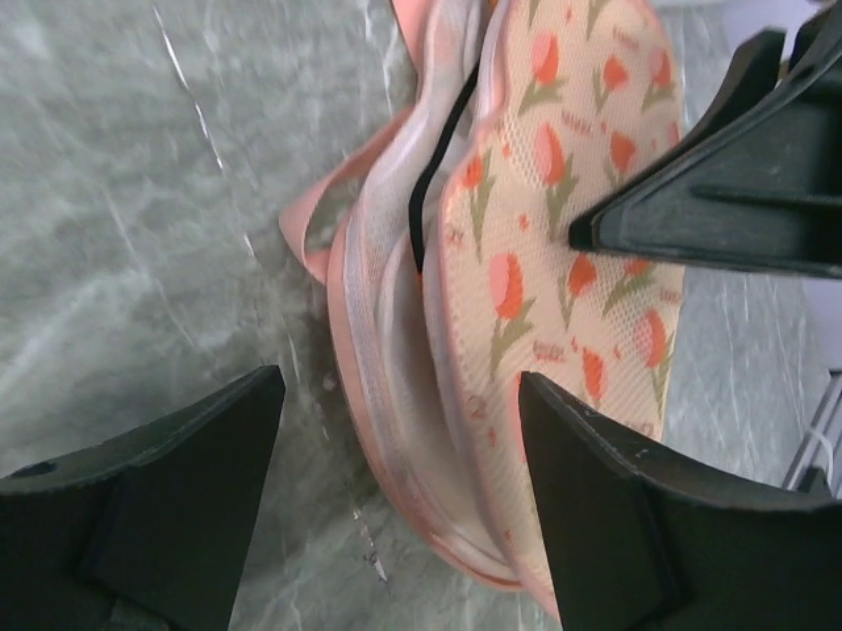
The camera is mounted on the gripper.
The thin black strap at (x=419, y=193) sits 7 cm from the gripper's fingertips.
